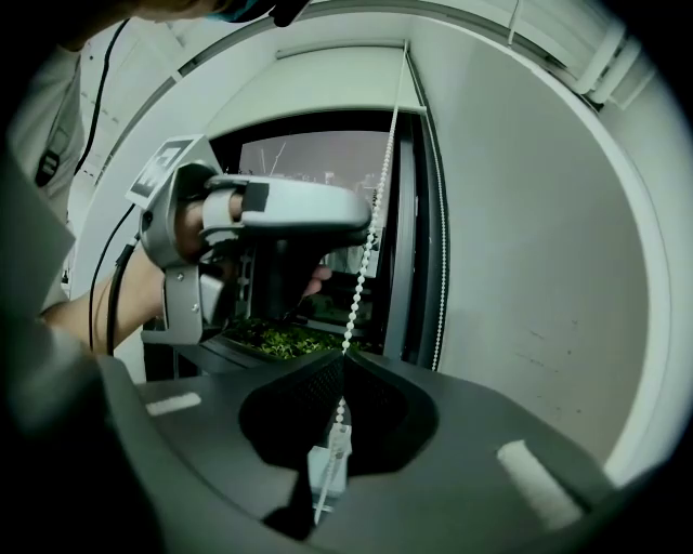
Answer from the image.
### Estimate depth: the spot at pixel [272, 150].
The depth is 0.506 m.

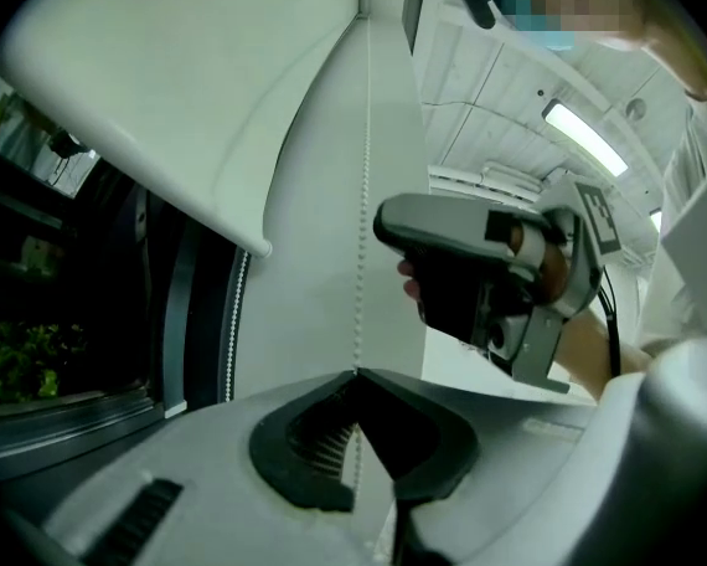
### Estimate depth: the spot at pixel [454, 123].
The depth is 1.204 m.

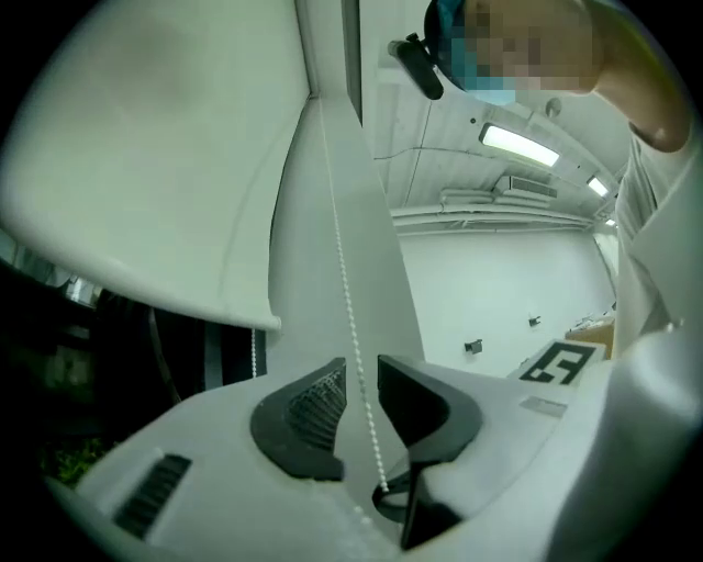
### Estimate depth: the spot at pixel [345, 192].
The depth is 0.315 m.

